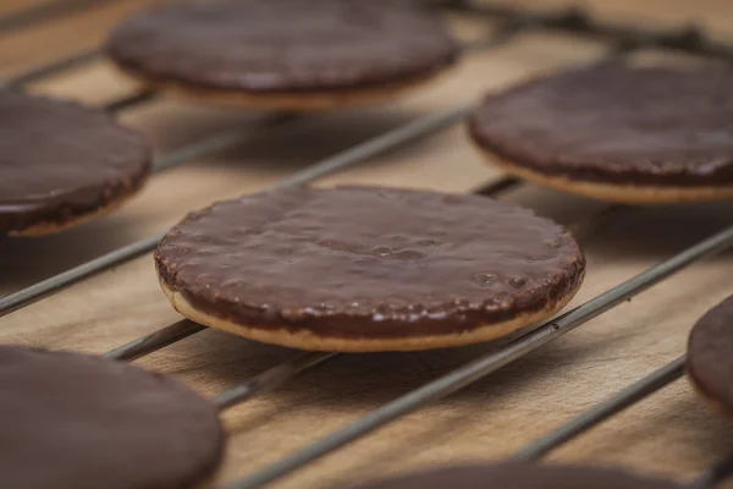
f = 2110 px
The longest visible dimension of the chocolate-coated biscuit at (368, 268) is 0.074 metres.
